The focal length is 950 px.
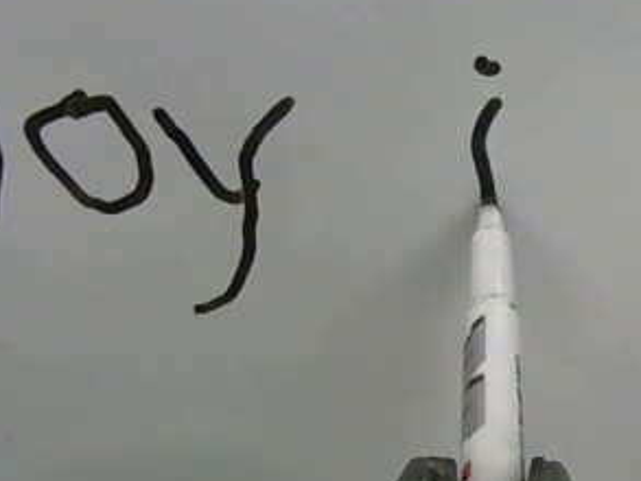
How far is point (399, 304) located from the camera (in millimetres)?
212

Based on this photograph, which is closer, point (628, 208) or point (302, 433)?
point (628, 208)

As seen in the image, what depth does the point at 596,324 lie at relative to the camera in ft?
0.685

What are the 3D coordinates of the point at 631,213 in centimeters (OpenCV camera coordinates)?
(6.4, -0.6, 19.1)

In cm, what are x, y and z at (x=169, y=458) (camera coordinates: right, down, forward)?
(-3.7, 5.5, 24.9)

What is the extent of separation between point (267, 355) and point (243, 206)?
40 mm

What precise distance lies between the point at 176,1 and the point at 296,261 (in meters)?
0.057

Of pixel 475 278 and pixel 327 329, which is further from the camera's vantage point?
pixel 327 329

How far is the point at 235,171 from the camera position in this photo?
19.9cm

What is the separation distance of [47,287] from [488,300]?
0.104 metres

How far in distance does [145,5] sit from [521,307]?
0.314ft

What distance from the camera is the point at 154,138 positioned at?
0.649ft

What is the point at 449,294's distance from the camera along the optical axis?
209 mm

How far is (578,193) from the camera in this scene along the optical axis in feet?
0.625

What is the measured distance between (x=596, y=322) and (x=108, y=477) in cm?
13.2

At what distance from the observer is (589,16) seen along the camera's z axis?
0.559 feet

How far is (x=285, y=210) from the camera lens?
203mm

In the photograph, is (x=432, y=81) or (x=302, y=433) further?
(x=302, y=433)

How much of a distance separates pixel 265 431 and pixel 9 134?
3.49 inches

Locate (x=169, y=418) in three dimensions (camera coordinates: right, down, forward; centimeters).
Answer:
(-3.6, 4.4, 24.1)

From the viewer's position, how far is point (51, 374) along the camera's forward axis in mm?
237
